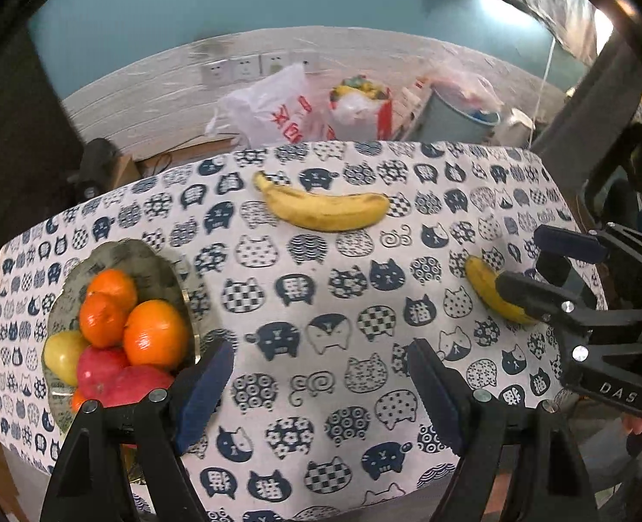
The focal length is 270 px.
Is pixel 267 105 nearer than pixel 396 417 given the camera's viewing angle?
No

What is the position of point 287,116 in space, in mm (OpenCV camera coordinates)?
(-89, -387, 628)

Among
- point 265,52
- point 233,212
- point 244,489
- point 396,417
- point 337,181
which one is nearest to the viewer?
point 244,489

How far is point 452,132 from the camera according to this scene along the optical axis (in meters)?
0.674

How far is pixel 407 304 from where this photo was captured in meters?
0.263

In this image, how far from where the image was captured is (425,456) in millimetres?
178

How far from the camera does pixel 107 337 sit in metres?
0.162

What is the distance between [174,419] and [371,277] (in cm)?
23.4

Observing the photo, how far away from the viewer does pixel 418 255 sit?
29.2 centimetres

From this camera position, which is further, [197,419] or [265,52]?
[265,52]

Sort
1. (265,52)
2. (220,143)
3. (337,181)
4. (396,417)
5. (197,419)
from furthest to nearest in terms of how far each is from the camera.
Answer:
(220,143)
(265,52)
(337,181)
(396,417)
(197,419)

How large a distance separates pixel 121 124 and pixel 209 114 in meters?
0.320

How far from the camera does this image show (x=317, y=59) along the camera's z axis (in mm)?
610

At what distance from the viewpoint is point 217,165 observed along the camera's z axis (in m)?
0.298

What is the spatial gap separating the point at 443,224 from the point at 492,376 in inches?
7.75

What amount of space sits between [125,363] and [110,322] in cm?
3.9

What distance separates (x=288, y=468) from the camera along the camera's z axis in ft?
0.557

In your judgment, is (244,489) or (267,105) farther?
(267,105)

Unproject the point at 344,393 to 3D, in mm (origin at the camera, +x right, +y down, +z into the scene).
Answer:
(22, 118, 215)

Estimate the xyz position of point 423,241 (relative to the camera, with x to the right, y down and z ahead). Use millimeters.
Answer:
(122, -24, 300)

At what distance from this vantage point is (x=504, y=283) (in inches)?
4.68

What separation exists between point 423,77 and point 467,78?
5.78 inches

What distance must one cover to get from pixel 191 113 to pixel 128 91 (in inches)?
9.40
